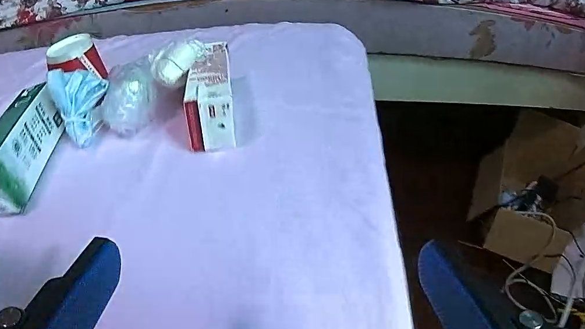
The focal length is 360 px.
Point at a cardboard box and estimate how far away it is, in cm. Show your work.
Location: (208, 94)
Endpoints: (184, 100), (232, 94)
Size in pixels = √((232 - 184)² + (100 - 94)²) = 48 px
True size ≈ 3.6 cm
Depth = focal length × true size / size in pixels = 360 × 3.6 / 48 = 27.0 cm
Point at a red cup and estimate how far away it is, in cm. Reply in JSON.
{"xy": [75, 52], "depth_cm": 30.4}
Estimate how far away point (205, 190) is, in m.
0.255
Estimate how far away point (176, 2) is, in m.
0.549
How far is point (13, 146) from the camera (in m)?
0.243
